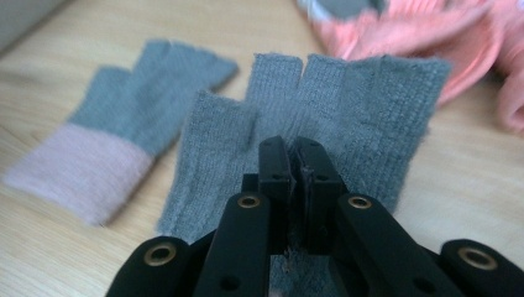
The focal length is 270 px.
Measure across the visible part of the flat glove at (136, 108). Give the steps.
Physical size ~ 15.0 cm
Edge pixels: (53, 201), (193, 47)
Size in pixels = sqrt((193 - 53)**2 + (201 - 47)**2) = 208 px
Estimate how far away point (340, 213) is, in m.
0.07
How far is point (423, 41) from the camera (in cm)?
14.0
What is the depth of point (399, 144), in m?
0.09
